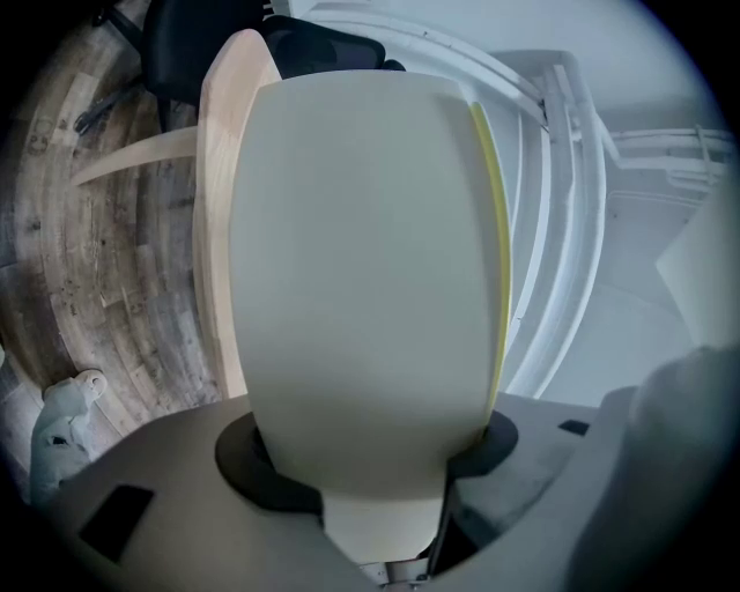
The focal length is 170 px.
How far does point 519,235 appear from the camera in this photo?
36.16 inches

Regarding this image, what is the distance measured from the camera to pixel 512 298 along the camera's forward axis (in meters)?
0.99

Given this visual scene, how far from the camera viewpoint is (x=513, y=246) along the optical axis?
3.161 feet

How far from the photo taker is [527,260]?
34.64 inches

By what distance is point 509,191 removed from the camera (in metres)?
0.83
